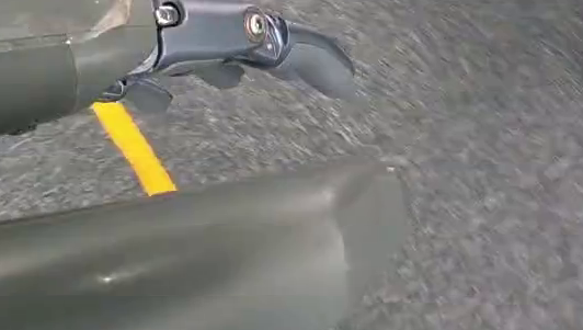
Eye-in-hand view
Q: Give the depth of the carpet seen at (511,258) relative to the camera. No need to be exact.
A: roughly 69 cm
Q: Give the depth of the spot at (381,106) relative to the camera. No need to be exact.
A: roughly 74 cm
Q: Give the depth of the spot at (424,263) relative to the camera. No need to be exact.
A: roughly 67 cm
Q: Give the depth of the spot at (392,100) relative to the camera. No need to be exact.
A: roughly 75 cm
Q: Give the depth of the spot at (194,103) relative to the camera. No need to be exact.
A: roughly 69 cm
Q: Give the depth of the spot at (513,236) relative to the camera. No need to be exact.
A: roughly 70 cm
